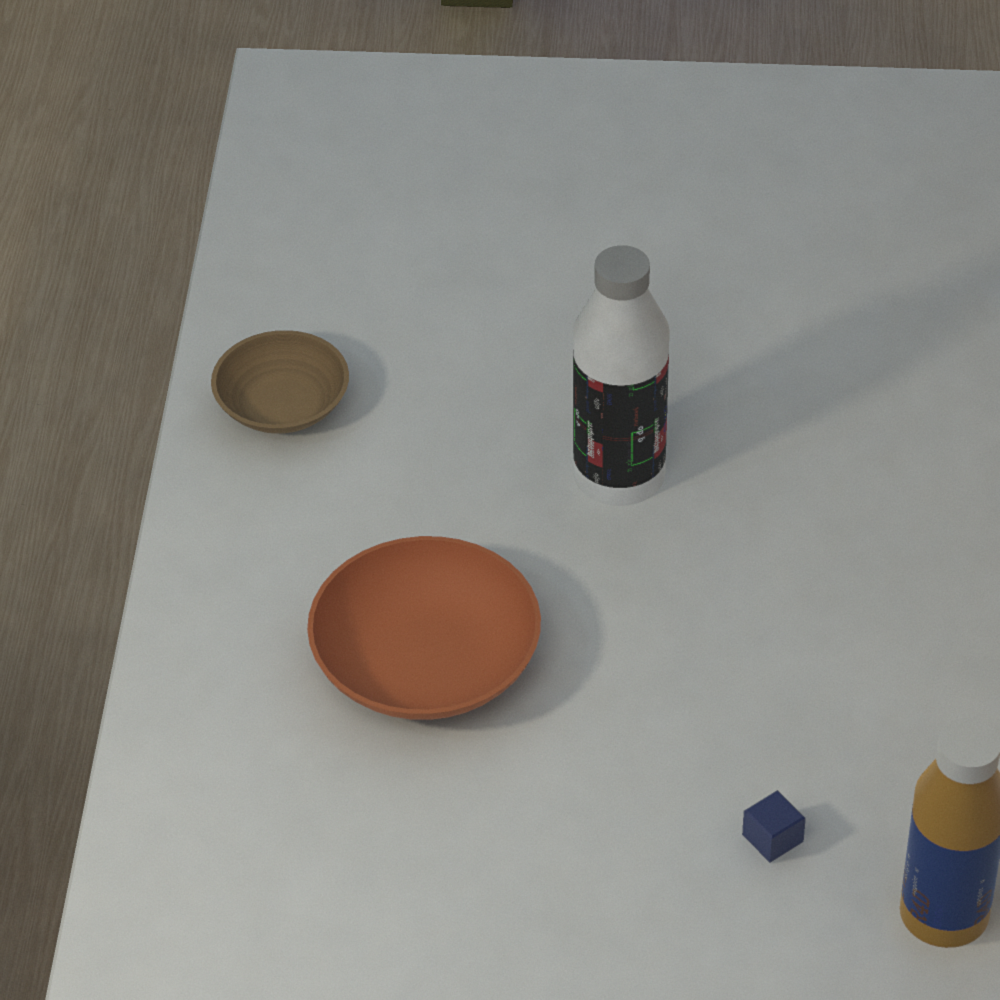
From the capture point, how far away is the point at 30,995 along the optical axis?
7.770 feet

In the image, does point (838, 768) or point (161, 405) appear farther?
point (161, 405)

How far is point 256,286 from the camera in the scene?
1.917 m

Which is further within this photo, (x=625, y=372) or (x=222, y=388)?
(x=222, y=388)

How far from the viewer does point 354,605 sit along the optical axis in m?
1.722

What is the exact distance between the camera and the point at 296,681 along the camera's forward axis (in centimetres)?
170.2

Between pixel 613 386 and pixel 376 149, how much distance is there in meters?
0.360

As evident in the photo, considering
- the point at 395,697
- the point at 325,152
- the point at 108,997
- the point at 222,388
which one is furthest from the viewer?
the point at 325,152

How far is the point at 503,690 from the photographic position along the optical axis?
1.660 meters

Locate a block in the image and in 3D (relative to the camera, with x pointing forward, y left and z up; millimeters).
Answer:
[773,826], at (1601, -141, -168)

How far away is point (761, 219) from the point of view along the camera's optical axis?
6.400 feet

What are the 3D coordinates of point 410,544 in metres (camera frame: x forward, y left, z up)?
(1.730, 0.050, -0.025)

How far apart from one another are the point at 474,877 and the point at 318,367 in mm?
379

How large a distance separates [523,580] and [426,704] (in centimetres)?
8.8

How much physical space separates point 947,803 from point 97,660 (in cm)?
122.5

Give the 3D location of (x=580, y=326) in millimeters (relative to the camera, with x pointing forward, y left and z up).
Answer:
(1712, -44, 96)

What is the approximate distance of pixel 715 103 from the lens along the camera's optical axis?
2.028 metres

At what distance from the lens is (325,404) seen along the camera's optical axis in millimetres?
1836
